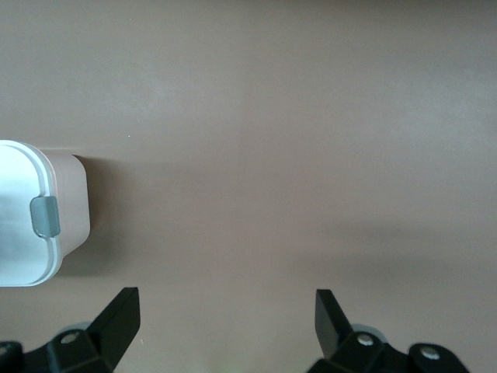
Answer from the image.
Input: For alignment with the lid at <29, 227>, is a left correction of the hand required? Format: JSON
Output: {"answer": true}
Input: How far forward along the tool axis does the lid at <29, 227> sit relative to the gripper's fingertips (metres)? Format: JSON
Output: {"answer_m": 0.295}
